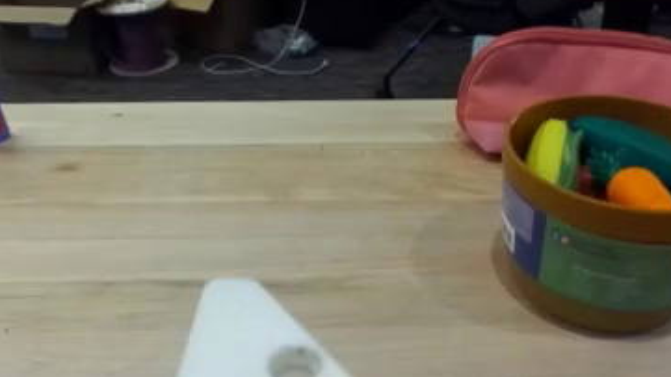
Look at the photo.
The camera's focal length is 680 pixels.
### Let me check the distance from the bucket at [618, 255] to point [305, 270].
approximately 20.1 centimetres

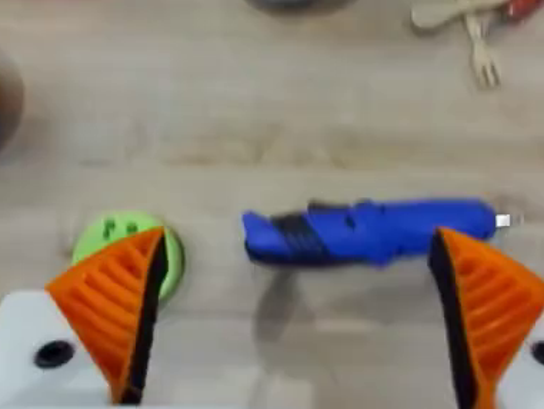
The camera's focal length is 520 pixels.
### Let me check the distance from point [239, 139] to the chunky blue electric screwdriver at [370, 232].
approximately 15.3 centimetres

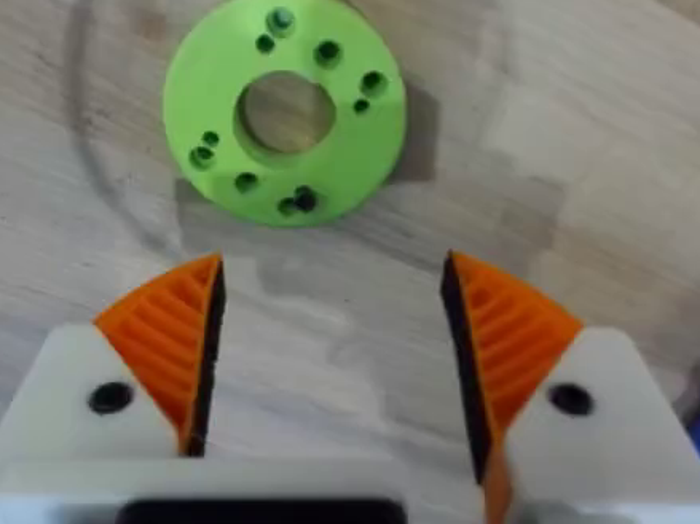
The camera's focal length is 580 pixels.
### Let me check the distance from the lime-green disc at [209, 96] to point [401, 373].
approximately 17.0 centimetres

